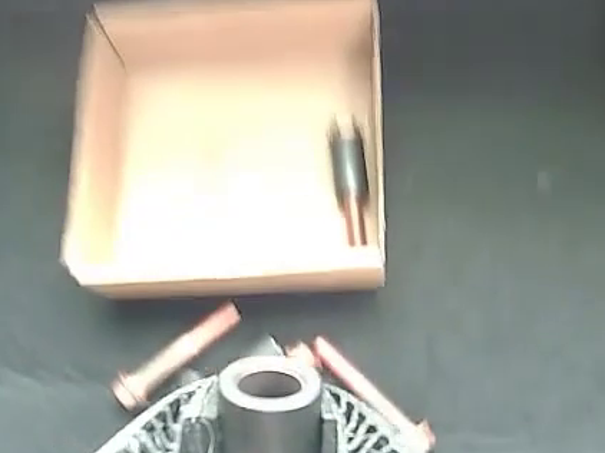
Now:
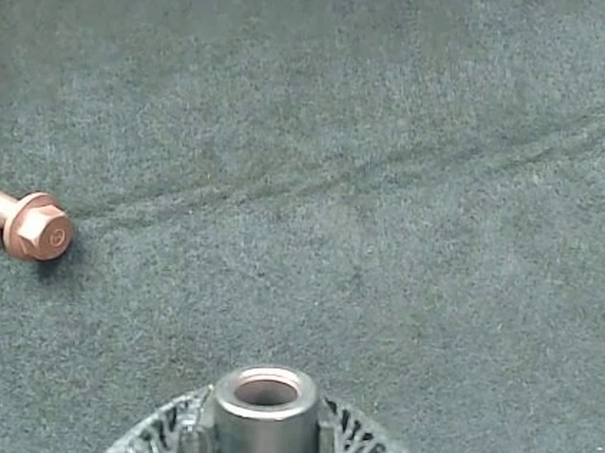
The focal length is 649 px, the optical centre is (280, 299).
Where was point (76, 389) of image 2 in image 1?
out of view
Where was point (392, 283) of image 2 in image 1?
out of view
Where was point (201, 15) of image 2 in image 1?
[555, 320]
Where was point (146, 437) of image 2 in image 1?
on the gripper
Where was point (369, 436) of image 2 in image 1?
on the gripper
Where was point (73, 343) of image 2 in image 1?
out of view
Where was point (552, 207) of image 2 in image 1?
out of view
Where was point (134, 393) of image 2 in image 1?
out of view
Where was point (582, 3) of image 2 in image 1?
out of view
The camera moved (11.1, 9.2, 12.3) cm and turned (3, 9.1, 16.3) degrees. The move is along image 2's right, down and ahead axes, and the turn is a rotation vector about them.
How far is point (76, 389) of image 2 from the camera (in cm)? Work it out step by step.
Same point in image 1: out of view, so can't triangulate
Depth by eye ≈ 19.3 cm
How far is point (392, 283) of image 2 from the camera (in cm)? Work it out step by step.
Same point in image 1: out of view, so can't triangulate
Depth by eye ≈ 19.1 cm
